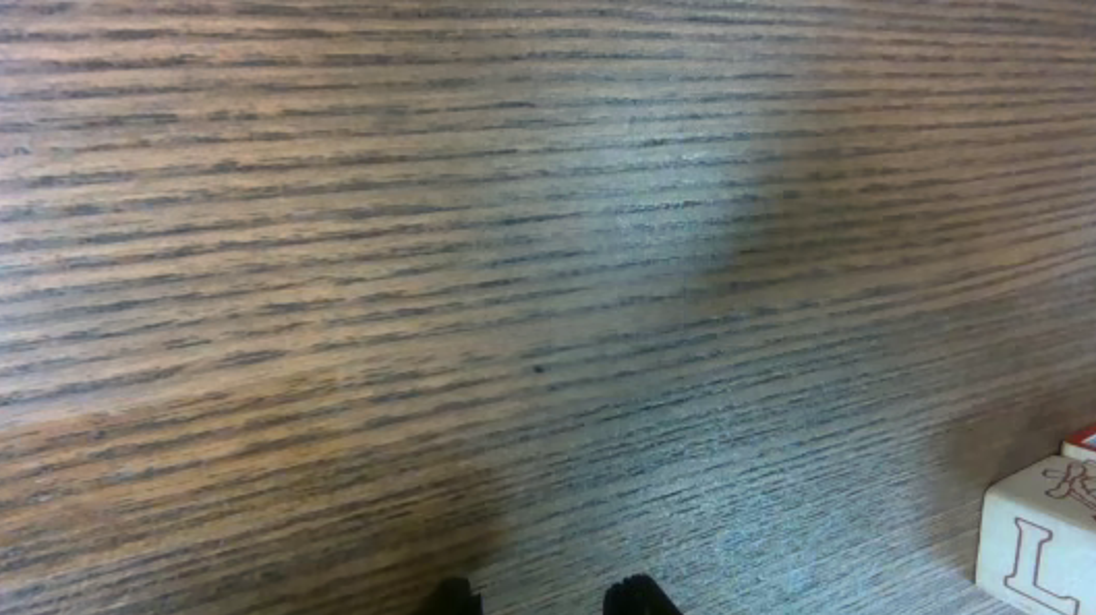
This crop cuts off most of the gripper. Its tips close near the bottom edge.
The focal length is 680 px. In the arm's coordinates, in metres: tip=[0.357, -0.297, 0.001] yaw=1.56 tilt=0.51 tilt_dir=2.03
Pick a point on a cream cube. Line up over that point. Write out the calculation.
Cream cube: at (1086, 531)
Spot straight below the gripper: (511, 571)
Error right in the image ≈ 0.126 m
Error up in the image ≈ -0.010 m (as if seen from straight overhead; perspective puts the point's pixel above the landing spot)
Image right, in the arm's axes = (cos(yaw), sin(yaw)) = (cos(1.56), sin(1.56)) = (0.011, 1.000)
Image up, in the arm's axes = (-sin(yaw), cos(yaw)) = (-1.000, 0.011)
Move = error right × image right + error up × image up = 0.126 × (0.011, 1.000) + (-0.010) × (-1.000, 0.011) = (0.011, 0.126) m
New position = tip + move = (0.357, -0.297) + (0.011, 0.126) = (0.368, -0.171) m
Distance to move = √(0.011² + 0.126²) = 0.126 m
Lined up already (within 0.02 m)? 0.126 ≥ 0.02, so no
